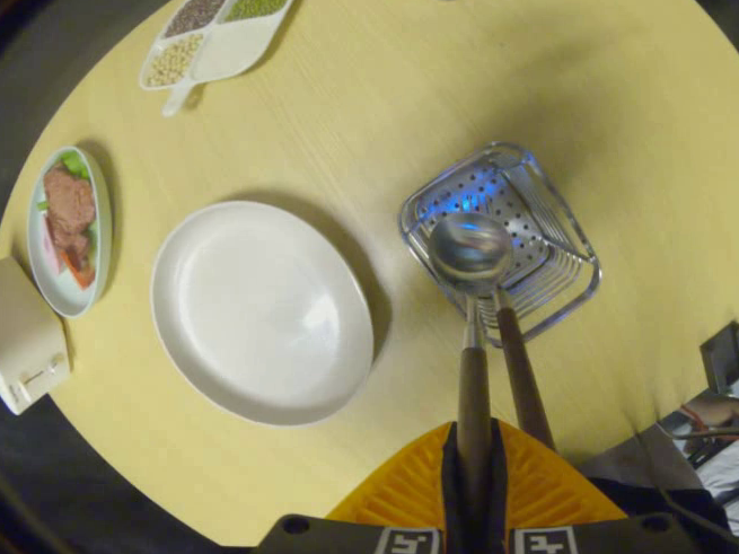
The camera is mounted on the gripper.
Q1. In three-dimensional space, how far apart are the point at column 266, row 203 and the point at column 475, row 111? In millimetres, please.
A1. In the real scene, the point at column 266, row 203 and the point at column 475, row 111 are separated by 189 mm, point to point.

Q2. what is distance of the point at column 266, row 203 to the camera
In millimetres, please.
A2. The camera sees the point at column 266, row 203 at a depth of 304 mm.

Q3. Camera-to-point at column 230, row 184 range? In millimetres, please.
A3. Seen from the camera, the point at column 230, row 184 lies at a depth of 306 mm.

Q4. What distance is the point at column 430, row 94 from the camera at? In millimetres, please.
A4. The point at column 430, row 94 lies at roughly 258 mm from the camera.

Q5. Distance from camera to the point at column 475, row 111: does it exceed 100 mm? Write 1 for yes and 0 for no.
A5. 1

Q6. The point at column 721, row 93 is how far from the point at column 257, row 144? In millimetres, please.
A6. In the real scene, the point at column 257, row 144 and the point at column 721, row 93 are separated by 442 mm, point to point.

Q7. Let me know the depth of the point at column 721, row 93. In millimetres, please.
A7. The camera sees the point at column 721, row 93 at a depth of 190 mm.

